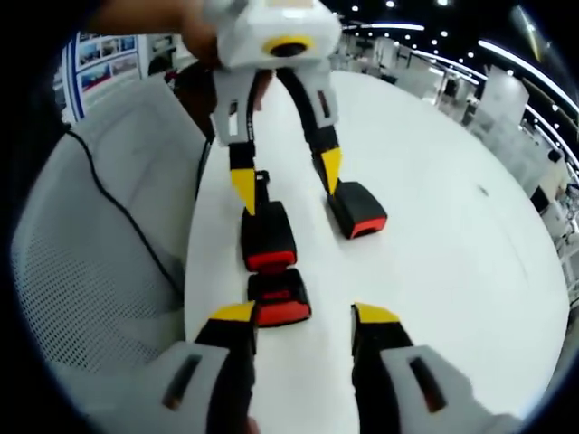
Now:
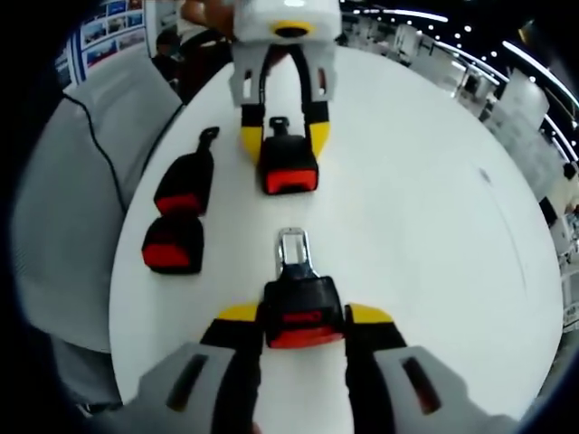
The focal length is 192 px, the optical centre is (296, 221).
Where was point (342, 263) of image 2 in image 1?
[411, 291]
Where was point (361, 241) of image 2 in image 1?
[418, 272]
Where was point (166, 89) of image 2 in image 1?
[190, 124]
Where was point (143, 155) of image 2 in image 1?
[181, 201]
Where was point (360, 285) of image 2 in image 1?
[424, 304]
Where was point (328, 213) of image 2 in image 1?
[393, 254]
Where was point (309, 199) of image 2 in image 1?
[377, 244]
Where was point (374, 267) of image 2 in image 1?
[430, 289]
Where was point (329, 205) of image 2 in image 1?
[392, 247]
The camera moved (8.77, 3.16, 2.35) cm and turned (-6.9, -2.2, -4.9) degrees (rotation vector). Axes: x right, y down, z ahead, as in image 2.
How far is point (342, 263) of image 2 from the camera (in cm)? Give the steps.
Same point in image 1: (411, 291)
Lens distortion: too large to triangulate
Depth by eye ≈ 15.2 cm
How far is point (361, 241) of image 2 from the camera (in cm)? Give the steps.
Same point in image 1: (418, 272)
Lens distortion: too large to triangulate
Depth by eye ≈ 16.3 cm
